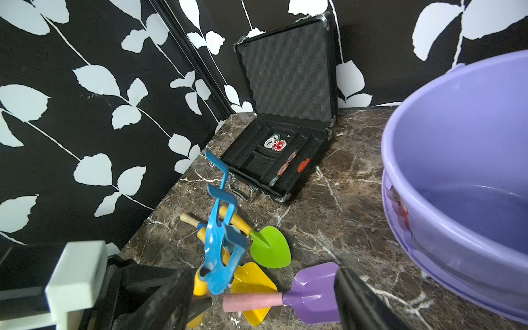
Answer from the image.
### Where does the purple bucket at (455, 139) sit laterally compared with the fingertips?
24.7 cm right, approximately.

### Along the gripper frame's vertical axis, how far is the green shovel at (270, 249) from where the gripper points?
Shift 21.1 cm down.

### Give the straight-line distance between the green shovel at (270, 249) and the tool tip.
My estimate: 29.3 cm.

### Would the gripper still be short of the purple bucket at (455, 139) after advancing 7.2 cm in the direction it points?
yes

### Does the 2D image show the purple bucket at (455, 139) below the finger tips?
No.

